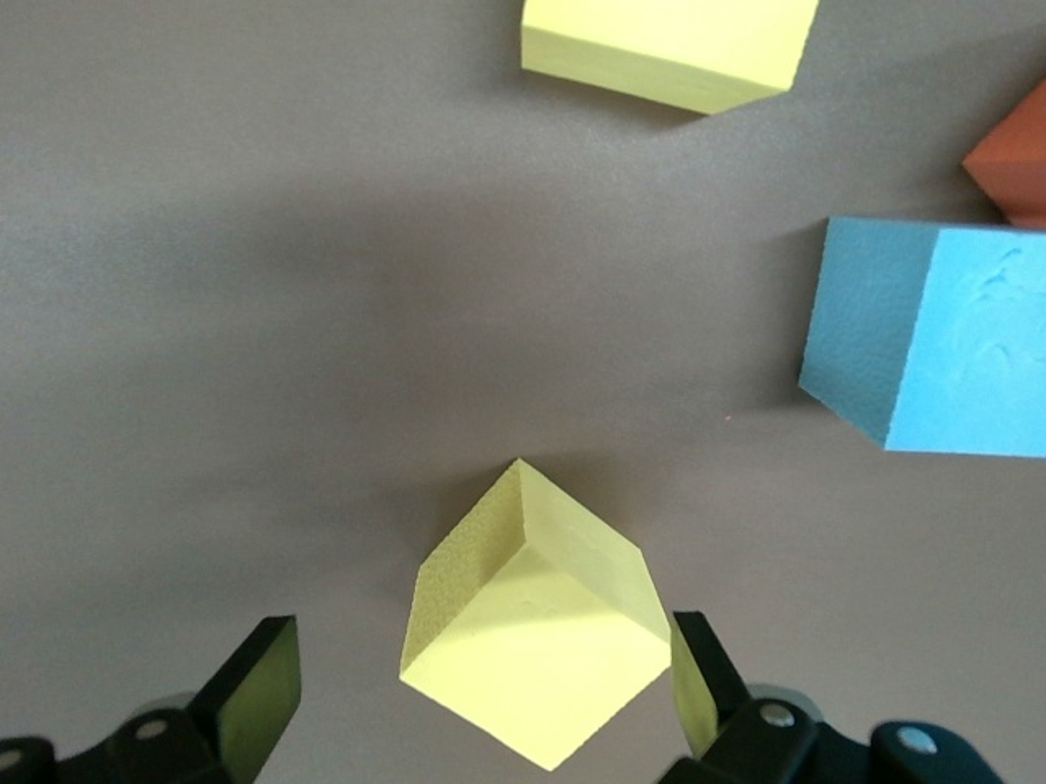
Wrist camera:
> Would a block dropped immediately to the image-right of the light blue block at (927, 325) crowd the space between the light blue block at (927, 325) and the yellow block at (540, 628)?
no
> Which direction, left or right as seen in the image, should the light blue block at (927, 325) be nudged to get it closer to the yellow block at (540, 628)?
left
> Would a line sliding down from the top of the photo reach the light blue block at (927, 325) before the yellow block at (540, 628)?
yes
